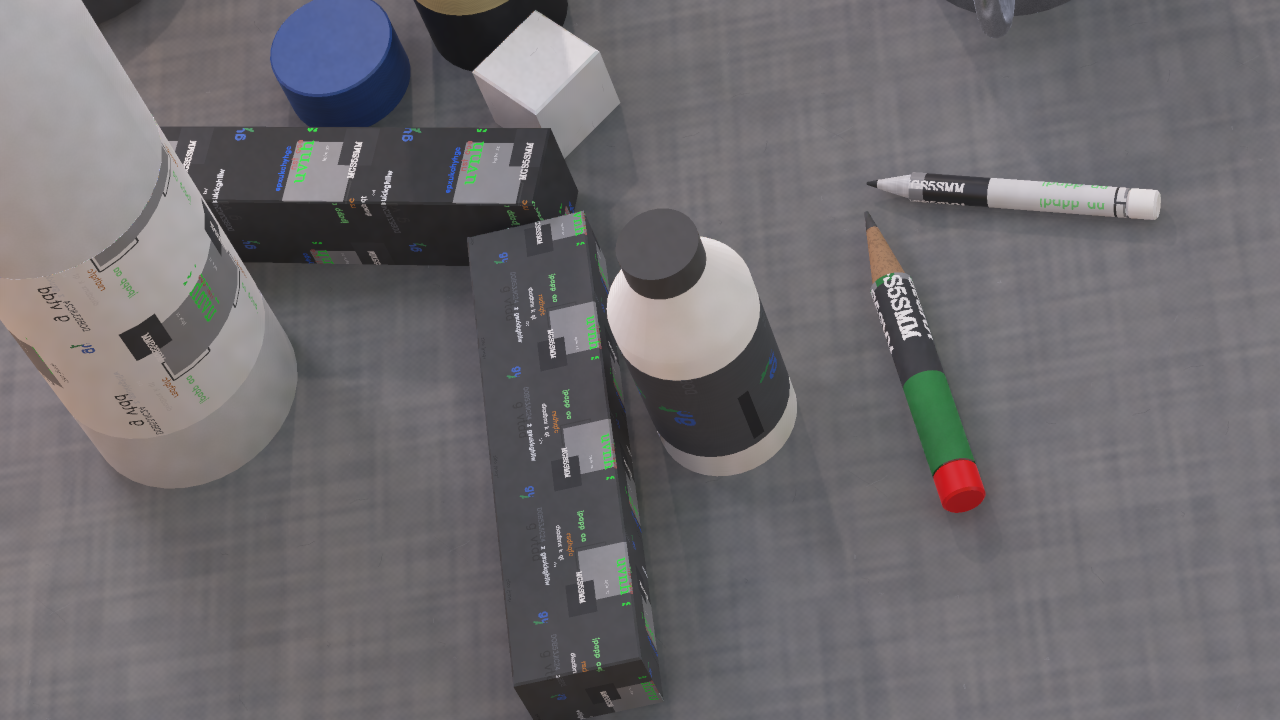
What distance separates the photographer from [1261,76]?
1.27 meters

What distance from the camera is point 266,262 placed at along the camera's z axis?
1.33 m

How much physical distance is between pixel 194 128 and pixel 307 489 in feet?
0.53

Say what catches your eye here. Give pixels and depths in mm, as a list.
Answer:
- box [562,473]: 1203 mm

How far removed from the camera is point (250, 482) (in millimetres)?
1279

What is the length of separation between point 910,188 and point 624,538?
19.1 cm

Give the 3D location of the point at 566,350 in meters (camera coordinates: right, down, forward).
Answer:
(-0.028, -0.004, 1.231)

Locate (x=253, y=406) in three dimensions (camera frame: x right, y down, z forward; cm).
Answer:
(-15.0, 1.8, 126.7)

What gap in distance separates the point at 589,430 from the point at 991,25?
0.22 meters

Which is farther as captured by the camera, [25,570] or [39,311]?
[25,570]

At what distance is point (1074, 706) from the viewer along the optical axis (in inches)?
45.20

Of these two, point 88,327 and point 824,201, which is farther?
point 824,201

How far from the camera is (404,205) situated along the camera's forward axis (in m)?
1.27

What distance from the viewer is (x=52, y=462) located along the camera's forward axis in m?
1.31

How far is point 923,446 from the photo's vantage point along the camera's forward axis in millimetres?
1204

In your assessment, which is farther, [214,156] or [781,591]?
[214,156]

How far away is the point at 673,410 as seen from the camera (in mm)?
1193

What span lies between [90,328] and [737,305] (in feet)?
0.78
